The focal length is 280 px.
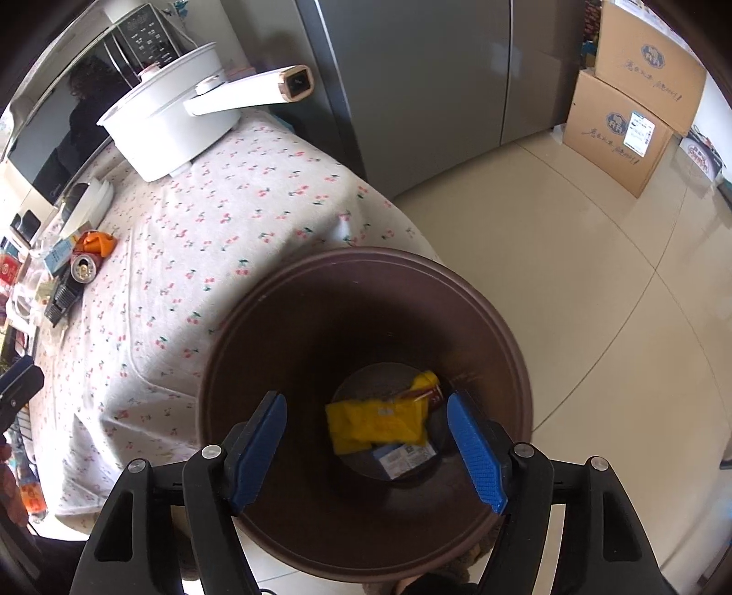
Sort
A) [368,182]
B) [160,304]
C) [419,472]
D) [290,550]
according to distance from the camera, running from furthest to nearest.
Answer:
1. [368,182]
2. [419,472]
3. [160,304]
4. [290,550]

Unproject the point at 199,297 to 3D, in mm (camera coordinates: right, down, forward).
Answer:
(-136, -20, 198)

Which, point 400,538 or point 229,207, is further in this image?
point 229,207

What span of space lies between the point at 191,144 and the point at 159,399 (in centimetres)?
36.0

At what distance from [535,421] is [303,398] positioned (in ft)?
1.227

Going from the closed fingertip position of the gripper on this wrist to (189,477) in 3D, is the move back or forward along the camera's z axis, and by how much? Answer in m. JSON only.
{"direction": "back", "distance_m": 0.073}

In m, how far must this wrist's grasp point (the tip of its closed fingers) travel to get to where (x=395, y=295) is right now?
0.143

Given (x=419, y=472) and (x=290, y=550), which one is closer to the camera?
(x=290, y=550)

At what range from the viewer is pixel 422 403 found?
1.213 ft

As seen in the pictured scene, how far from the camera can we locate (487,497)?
0.221 ft

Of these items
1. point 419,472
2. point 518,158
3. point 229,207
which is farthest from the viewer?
point 518,158

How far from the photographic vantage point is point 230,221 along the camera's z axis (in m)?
0.232

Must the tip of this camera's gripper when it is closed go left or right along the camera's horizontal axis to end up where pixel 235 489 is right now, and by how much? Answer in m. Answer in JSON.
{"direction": "left", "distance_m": 0.037}

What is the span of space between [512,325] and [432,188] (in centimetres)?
36.1

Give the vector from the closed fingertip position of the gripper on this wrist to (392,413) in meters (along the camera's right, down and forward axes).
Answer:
(0.033, 0.091, 0.247)

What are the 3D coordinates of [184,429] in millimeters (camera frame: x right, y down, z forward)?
(-224, 131, 272)

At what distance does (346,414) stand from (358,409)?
0.069 ft

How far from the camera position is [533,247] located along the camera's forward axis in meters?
0.503

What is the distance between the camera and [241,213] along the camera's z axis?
0.234 meters

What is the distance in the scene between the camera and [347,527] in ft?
0.699

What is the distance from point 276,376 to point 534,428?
0.410 metres

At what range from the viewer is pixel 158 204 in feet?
0.982

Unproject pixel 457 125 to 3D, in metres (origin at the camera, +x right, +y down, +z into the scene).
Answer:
(0.187, -0.409, 0.460)

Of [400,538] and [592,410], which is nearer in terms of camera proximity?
[400,538]

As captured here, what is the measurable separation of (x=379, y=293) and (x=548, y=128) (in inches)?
35.89

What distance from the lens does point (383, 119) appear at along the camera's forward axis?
378 millimetres

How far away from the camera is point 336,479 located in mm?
325
